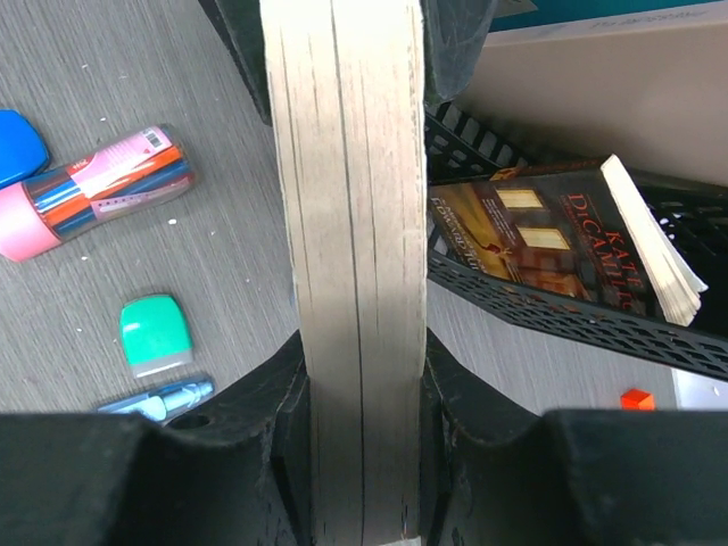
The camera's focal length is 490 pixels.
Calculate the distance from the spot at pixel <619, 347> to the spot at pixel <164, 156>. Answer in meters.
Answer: 0.353
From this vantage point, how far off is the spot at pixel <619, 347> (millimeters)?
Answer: 371
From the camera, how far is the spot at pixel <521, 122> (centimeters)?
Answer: 37.1
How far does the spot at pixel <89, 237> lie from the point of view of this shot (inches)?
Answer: 13.4
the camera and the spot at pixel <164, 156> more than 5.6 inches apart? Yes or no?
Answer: yes
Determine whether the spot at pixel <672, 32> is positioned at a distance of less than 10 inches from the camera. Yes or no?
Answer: yes
